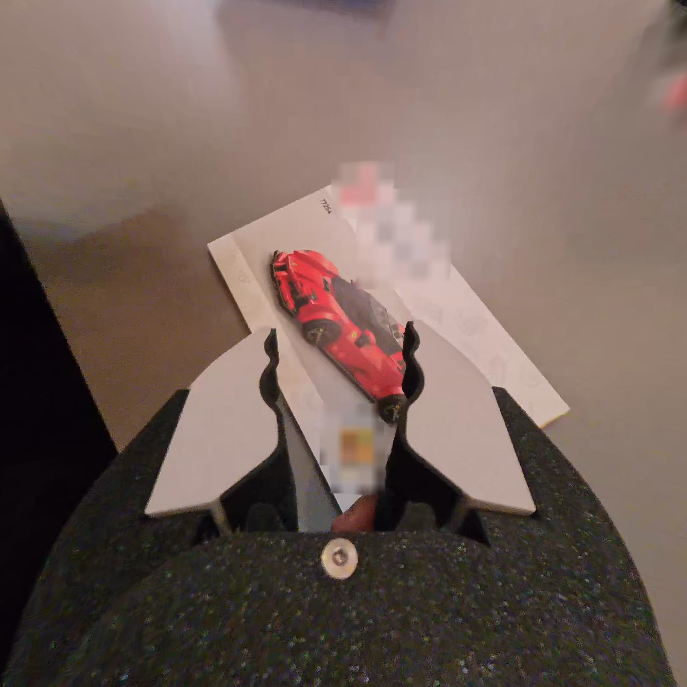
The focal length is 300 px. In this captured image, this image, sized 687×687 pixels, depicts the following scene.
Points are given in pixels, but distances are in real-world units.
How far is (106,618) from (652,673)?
77mm

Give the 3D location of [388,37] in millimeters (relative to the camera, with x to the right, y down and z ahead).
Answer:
(38, -257, 261)

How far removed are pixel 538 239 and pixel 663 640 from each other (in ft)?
0.692

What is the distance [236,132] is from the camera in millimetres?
234

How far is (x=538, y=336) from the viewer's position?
0.178m

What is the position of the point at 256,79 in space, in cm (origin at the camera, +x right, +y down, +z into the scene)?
(-7.0, -21.3, 25.0)

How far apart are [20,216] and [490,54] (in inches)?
14.87

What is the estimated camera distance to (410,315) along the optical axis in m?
0.182

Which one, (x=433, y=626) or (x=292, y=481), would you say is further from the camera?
(x=292, y=481)

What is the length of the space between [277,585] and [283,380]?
129 millimetres

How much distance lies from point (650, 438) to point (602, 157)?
7.57 inches

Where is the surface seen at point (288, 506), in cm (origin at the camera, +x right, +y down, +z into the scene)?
(-2.8, 8.3, 15.3)

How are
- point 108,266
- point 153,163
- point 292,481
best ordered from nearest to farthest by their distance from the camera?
1. point 292,481
2. point 108,266
3. point 153,163

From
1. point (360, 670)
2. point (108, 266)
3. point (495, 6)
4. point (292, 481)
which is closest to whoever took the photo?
point (360, 670)

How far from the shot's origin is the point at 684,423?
6.30 inches

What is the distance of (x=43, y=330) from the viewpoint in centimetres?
19.7

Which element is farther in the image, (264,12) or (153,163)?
(264,12)

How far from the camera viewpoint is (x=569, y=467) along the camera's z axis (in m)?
0.067

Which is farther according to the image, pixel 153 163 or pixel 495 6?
pixel 495 6

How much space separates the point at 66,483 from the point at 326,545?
0.607 feet

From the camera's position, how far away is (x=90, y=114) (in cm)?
24.4

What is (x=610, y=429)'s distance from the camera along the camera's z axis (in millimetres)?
160

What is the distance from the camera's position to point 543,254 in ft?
0.638
